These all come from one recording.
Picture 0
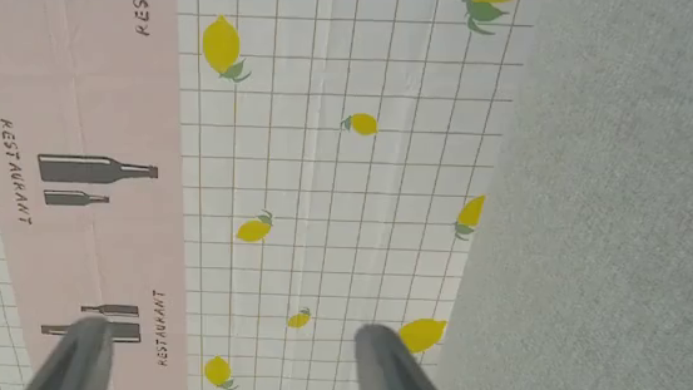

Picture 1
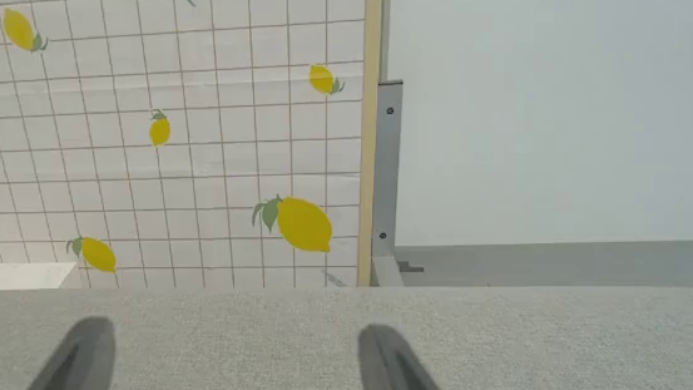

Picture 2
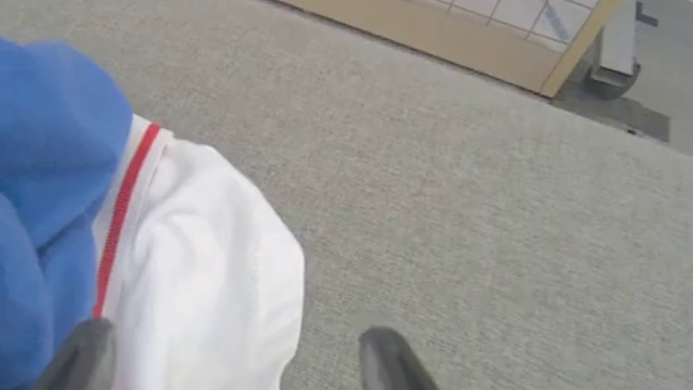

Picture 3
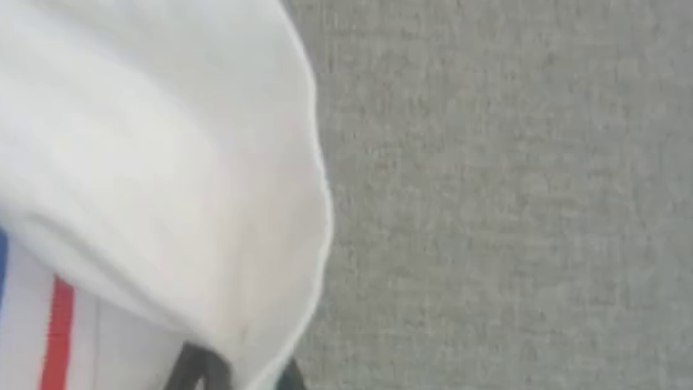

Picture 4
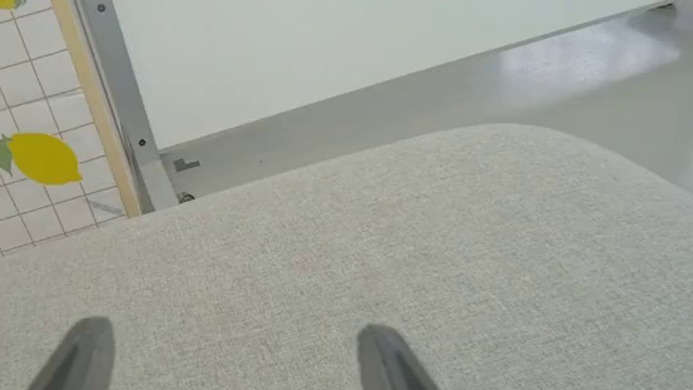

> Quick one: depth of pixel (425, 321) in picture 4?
27.5 cm or so.
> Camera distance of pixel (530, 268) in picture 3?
I'd estimate 11.7 cm.
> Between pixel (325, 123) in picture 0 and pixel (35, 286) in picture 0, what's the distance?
I get 58.8 cm.
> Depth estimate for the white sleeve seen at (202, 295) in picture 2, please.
I'd say 18.7 cm.
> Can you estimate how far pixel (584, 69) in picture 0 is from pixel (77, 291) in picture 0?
Roughly 92.2 cm.
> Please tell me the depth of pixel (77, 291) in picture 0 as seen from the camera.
I'd say 100.7 cm.
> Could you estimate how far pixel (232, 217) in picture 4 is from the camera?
Pixel (232, 217) in picture 4 sits about 35.6 cm away.
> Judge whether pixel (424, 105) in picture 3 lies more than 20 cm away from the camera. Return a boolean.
False
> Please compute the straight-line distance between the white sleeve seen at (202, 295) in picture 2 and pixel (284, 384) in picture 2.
About 3.9 cm apart.
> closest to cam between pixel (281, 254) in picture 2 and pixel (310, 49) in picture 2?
That's pixel (281, 254) in picture 2.
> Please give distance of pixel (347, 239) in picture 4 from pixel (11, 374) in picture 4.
Best guess: 18.2 cm.
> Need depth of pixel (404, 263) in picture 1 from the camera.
It's about 117.3 cm away.
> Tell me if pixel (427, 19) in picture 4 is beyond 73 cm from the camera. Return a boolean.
True
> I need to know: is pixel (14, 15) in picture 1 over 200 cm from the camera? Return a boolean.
False
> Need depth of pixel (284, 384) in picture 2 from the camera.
I'd say 19.2 cm.
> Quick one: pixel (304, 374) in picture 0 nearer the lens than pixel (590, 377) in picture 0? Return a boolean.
False
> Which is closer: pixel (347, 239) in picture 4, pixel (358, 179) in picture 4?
Pixel (347, 239) in picture 4.
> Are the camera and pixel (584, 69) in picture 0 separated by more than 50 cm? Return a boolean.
False
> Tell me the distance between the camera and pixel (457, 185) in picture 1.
About 111.4 cm from the camera.
